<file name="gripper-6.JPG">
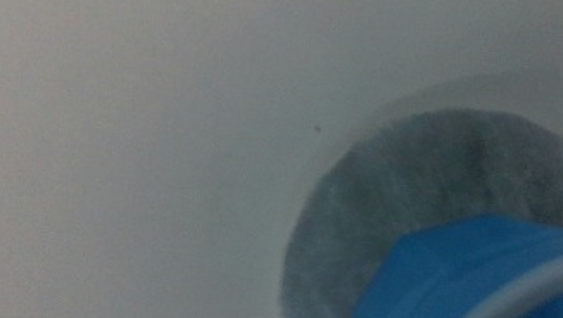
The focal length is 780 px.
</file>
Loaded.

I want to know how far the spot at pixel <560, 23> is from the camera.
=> 197 millimetres.
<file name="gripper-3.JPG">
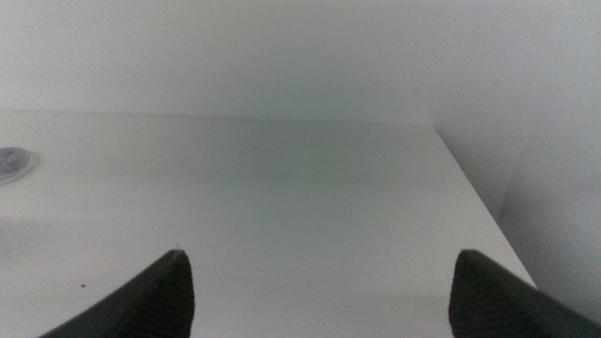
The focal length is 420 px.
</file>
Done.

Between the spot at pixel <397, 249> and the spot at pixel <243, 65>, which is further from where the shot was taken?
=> The spot at pixel <243, 65>.
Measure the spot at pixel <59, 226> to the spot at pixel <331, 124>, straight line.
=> 381 millimetres.
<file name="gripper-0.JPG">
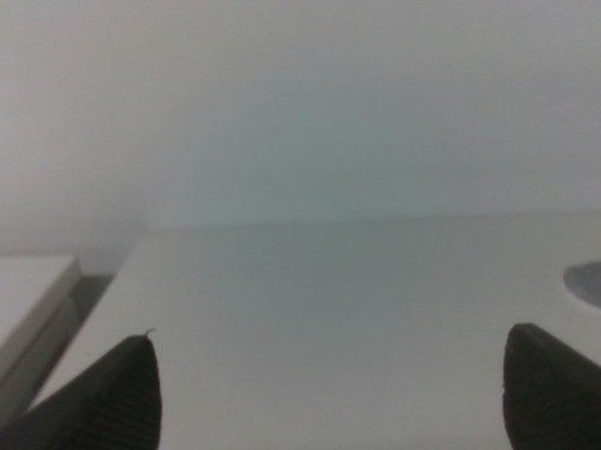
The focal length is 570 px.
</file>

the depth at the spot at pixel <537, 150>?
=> 604 millimetres.
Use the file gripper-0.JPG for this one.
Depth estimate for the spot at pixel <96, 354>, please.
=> 466 millimetres.
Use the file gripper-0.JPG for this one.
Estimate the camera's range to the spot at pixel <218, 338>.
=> 472 millimetres.
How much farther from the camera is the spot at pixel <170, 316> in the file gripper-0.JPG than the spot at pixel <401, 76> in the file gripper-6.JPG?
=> 308 millimetres.
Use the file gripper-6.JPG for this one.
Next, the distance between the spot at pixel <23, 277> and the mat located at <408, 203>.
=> 99 millimetres.
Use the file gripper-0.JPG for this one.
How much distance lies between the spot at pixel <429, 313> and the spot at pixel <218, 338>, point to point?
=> 178 millimetres.
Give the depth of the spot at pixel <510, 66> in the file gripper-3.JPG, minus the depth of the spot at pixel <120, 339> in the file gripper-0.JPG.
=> 109 millimetres.
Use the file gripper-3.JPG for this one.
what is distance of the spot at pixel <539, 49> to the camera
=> 577 millimetres.
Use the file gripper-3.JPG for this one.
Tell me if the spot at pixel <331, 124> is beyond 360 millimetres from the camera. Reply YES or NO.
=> YES.
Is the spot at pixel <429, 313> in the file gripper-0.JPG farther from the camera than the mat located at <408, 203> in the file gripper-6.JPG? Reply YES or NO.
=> YES.
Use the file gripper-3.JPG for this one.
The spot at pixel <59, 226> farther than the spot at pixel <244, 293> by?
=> 64 millimetres.
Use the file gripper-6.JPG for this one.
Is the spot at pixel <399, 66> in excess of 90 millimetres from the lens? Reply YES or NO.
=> YES.
